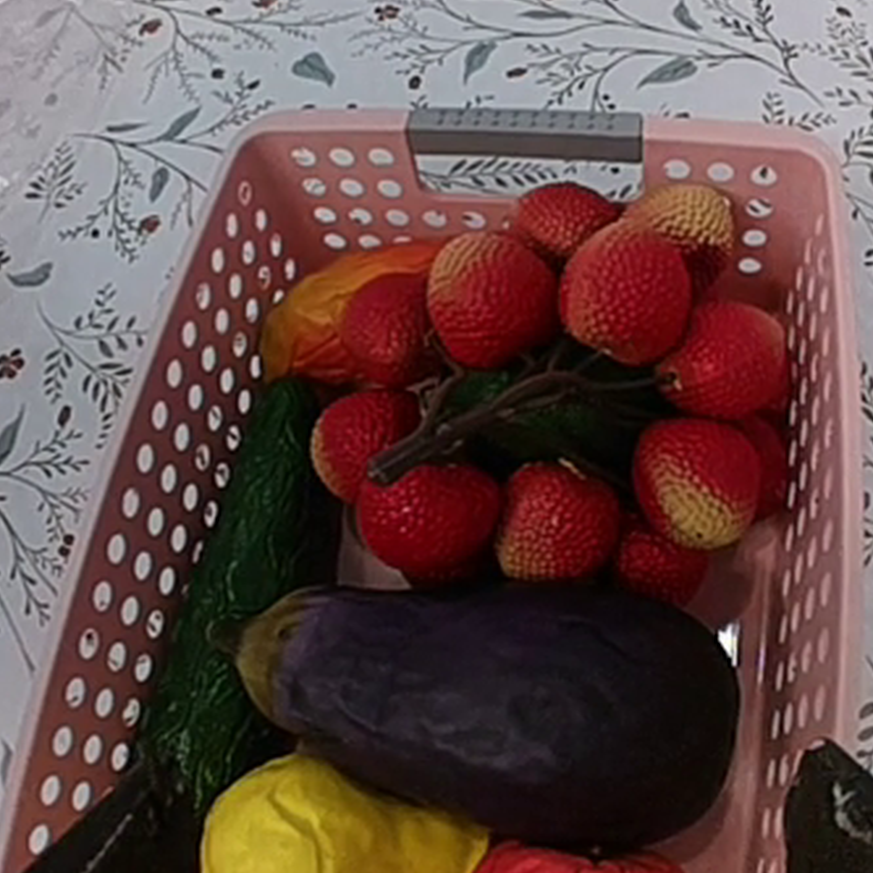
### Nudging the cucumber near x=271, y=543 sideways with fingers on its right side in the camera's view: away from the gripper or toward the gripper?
away from the gripper

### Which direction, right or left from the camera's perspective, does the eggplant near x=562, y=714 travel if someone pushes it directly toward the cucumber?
left

